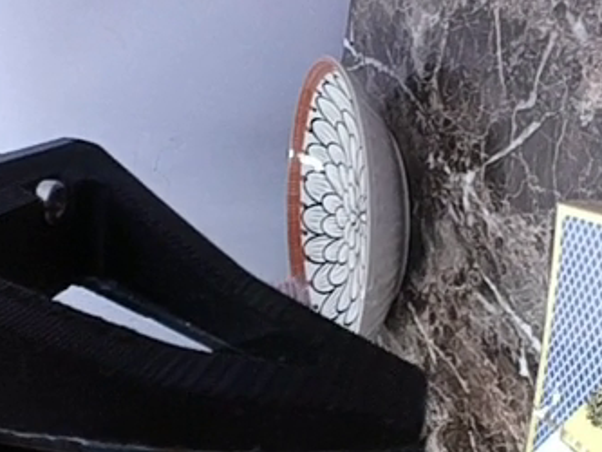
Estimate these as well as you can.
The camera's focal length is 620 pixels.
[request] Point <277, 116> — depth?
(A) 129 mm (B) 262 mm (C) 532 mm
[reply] C
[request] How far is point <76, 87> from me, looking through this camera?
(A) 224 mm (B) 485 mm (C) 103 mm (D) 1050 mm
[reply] B
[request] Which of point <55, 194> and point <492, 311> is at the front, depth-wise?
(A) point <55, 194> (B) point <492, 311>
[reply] A
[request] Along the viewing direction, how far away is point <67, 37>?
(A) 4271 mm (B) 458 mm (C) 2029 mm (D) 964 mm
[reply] B
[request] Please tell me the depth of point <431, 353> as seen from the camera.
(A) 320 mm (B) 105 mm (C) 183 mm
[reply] A
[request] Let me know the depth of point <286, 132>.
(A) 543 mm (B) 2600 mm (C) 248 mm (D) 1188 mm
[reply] A
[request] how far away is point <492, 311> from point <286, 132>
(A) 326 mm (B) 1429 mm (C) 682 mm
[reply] A
